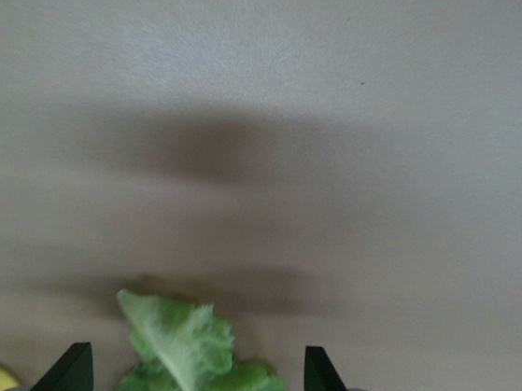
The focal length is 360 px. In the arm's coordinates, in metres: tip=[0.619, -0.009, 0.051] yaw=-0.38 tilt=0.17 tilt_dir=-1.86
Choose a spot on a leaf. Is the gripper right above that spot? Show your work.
Leaf: pixel (195, 384)
Going straight down, the gripper lands at: (204, 309)
Gap right in the image ≈ -0.007 m
Gap up in the image ≈ -0.048 m
Image right, in the arm's axes = (cos(yaw), sin(yaw)) = (cos(-0.38), sin(-0.38)) = (0.929, -0.371)
Image up, in the arm's axes = (-sin(yaw), cos(yaw)) = (0.371, 0.929)
Move = gap right * image right + gap up * image up = -0.007 * (0.929, -0.371) + (-0.048) * (0.371, 0.929) = (-0.024, -0.042) m
Target = tip + move = (0.619, -0.009) + (-0.024, -0.042) = (0.595, -0.051) m
Length of the move = sqrt((-0.024)^2 + (-0.042)^2) = 0.048 m
Lined up (within 0.02 m)? 0.048 >= 0.02, so no
